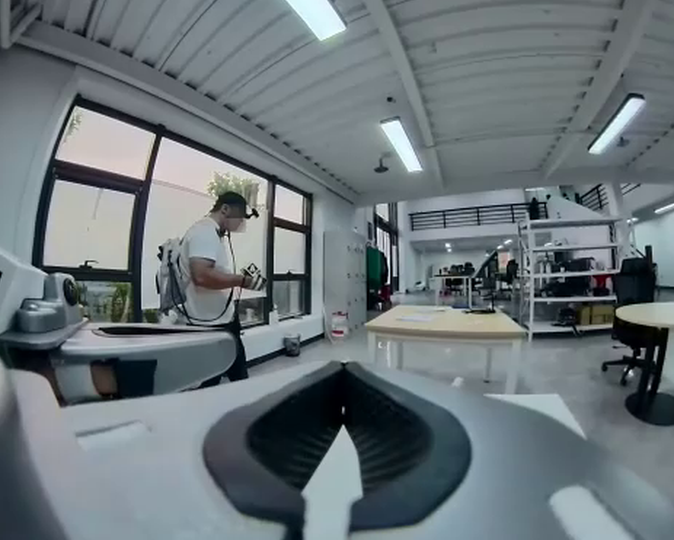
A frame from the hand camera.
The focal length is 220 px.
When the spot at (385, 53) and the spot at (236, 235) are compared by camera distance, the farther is the spot at (236, 235).
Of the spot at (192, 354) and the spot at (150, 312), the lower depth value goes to the spot at (192, 354).
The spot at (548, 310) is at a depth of 2.81 meters.
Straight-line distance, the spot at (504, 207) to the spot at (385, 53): 4.12 meters.
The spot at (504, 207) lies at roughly 3.85 meters from the camera.
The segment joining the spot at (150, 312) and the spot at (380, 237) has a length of 4.32 meters.
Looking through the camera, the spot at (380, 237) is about 4.87 meters away.
